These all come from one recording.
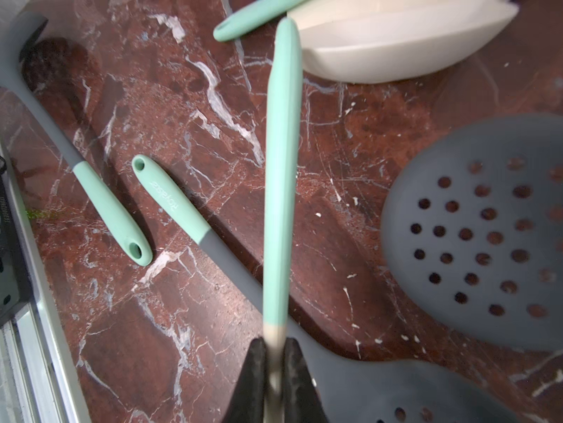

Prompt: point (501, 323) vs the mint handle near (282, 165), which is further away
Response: Point (501, 323)

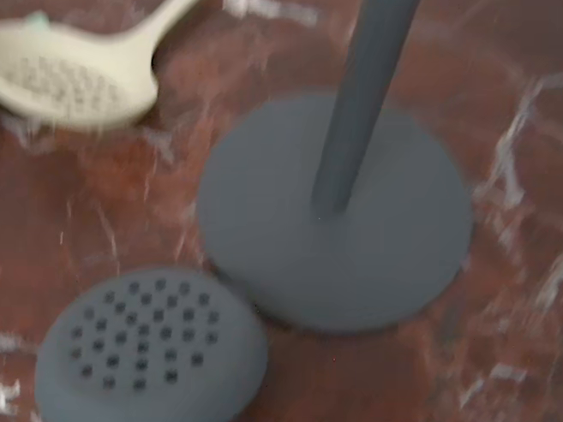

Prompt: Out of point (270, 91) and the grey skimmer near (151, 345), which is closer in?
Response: The grey skimmer near (151, 345)

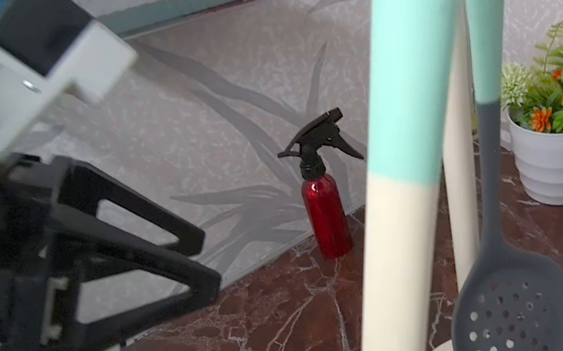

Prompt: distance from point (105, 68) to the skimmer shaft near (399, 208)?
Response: 0.180m

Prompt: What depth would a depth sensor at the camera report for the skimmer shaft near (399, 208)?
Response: 0.066m

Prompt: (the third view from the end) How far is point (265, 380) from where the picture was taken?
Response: 0.081m

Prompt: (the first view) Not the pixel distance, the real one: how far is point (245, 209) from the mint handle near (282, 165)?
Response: 0.105m

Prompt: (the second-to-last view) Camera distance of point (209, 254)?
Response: 0.295m

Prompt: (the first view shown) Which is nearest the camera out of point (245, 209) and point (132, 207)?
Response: Point (245, 209)

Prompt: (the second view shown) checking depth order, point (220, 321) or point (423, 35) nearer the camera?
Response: Point (220, 321)

